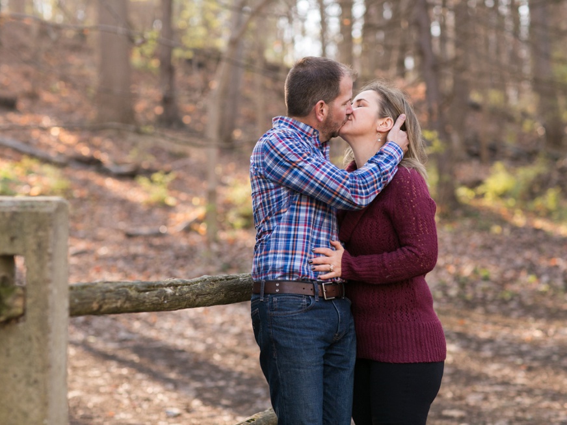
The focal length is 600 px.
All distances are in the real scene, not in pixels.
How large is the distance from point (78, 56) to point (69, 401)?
26702 mm

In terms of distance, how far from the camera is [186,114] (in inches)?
982

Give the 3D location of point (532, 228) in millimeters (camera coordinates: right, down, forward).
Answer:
(5886, 376, 14177)

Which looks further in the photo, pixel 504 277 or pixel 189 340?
pixel 504 277

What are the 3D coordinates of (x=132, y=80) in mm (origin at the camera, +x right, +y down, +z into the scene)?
(-6942, -6071, 27657)

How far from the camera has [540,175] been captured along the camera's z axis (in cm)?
1952

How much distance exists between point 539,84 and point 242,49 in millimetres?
11066

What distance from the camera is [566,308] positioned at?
29.3ft

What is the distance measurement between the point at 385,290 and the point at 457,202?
44.9 ft

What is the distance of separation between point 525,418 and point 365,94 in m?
3.83

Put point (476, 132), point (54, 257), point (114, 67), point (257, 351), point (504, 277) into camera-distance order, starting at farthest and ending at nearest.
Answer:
point (476, 132), point (114, 67), point (504, 277), point (257, 351), point (54, 257)

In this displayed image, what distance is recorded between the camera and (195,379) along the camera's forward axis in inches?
250

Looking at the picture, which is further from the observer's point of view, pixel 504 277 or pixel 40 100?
pixel 40 100

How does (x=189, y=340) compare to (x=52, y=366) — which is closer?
(x=52, y=366)

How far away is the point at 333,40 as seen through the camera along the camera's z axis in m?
15.0

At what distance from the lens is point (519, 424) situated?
208 inches

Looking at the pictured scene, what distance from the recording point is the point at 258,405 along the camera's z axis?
572cm

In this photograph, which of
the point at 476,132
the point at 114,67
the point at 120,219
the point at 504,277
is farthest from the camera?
the point at 476,132

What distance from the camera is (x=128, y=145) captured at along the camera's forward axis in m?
19.5

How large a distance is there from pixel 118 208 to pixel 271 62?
19.6m

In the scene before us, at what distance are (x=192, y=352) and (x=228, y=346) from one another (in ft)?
1.56

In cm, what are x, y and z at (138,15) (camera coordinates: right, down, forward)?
(-962, -1306, 3970)

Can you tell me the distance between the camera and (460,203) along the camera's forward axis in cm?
1624
